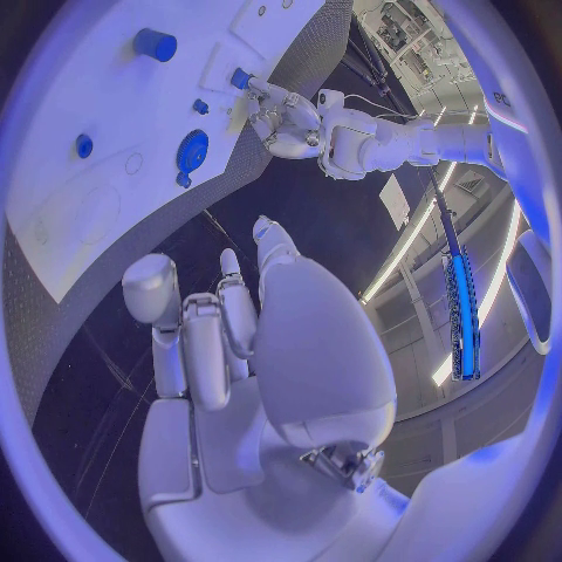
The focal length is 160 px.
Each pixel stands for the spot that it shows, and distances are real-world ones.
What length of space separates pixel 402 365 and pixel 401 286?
3.876 ft

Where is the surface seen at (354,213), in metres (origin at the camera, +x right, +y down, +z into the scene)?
(0.550, -0.376, 0.995)

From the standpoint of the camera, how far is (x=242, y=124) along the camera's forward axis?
0.903ft

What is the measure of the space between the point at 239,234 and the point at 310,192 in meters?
0.52

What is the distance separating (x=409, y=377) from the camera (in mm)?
2021

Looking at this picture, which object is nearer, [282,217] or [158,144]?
[158,144]

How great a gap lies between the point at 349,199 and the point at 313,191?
264mm

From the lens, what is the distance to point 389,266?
6.963 ft

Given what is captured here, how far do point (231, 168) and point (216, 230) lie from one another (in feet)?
2.28

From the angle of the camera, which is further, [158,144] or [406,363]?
[406,363]

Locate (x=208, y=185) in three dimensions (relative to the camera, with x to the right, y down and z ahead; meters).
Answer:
(-0.166, -0.189, 0.345)

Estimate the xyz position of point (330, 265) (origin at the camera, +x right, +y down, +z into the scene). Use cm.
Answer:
(39.8, -8.9, 110.5)

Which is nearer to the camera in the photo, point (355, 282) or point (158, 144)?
point (158, 144)

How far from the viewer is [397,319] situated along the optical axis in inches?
91.30

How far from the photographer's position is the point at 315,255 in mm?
1082

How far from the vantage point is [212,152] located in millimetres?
259

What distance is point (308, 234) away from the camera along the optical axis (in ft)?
3.42

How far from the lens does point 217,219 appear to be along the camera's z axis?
3.250ft

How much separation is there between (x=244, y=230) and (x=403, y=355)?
313.1 centimetres

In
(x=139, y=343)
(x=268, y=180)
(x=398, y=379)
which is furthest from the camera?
(x=398, y=379)

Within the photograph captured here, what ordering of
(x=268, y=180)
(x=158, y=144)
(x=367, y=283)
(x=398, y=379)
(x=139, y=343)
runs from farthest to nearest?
(x=398, y=379)
(x=367, y=283)
(x=268, y=180)
(x=139, y=343)
(x=158, y=144)

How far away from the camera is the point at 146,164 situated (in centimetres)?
13.6

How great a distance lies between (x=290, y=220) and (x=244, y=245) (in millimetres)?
343
